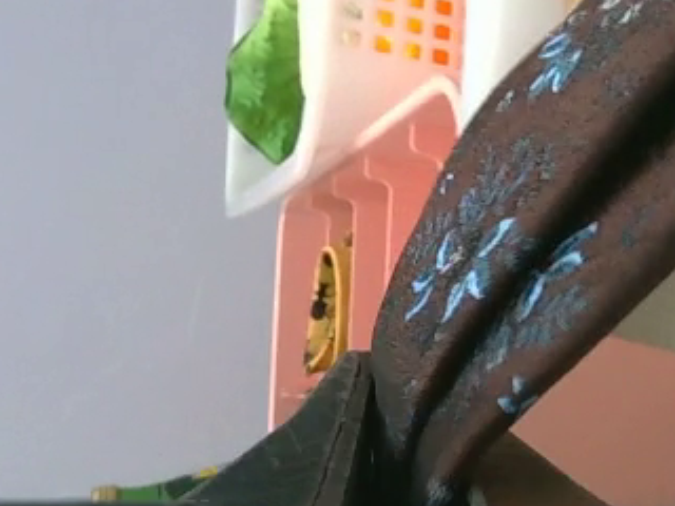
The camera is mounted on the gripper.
1. How far is pixel 3,133 from where the picture was taken, in cm? Digits only.
75.3
2. Pixel 441,317: less than 7 cm from camera?
no
3. When you look at this picture and think about how far things are from the camera, which would you say is nearer, pixel 104,45 or pixel 279,378?
pixel 279,378
4. Given pixel 68,329 and pixel 492,388, return the one closer to the camera.
pixel 492,388
5. How far do you reckon pixel 3,133 is from pixel 68,329, in cm? Digits only.
18.2
